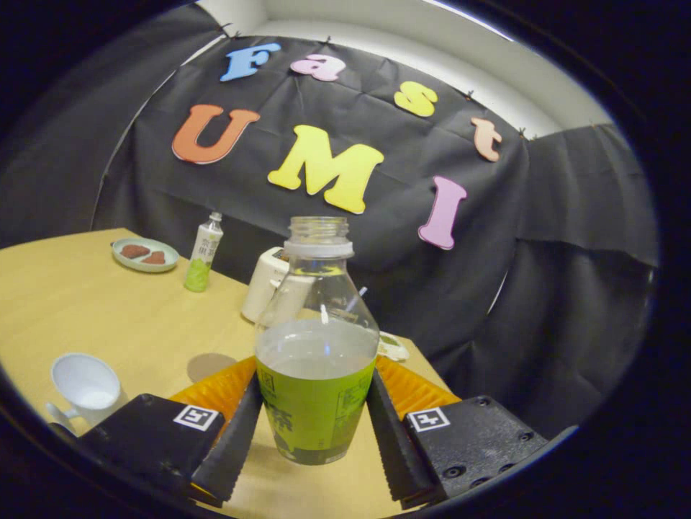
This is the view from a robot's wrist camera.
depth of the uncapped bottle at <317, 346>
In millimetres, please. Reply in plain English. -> The depth of the uncapped bottle at <317, 346> is 94 mm.
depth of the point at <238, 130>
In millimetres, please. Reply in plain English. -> The depth of the point at <238, 130> is 625 mm.
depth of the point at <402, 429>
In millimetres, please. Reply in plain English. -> The depth of the point at <402, 429> is 65 mm.
